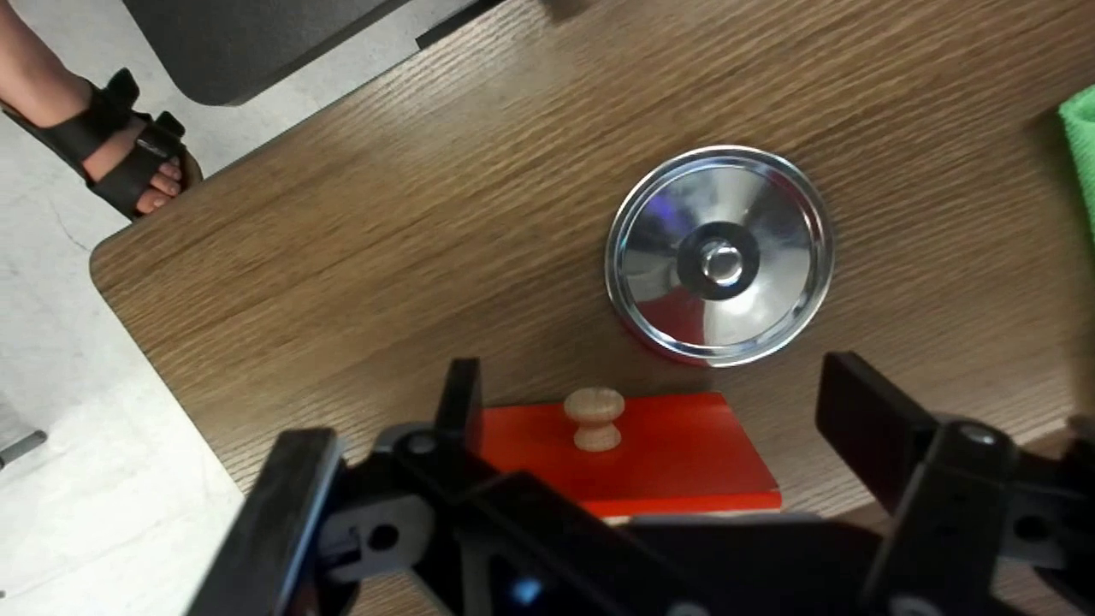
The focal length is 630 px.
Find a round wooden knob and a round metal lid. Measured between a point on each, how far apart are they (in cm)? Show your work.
Round wooden knob: pixel (594, 403), depth ≈ 24.7 cm
Round metal lid: pixel (720, 259), depth ≈ 25.3 cm
Offset in the image plane ≈ 7.7 cm
Depth offset = 25.3 - 24.7 = 0.6 cm
Distance = sqrt(offset in the image plane^2 + depth offset^2) = sqrt(7.7^2 + 0.6^2) = 7.7 cm
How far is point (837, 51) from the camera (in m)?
0.239
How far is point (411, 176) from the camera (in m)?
0.272
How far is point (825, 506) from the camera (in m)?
0.306
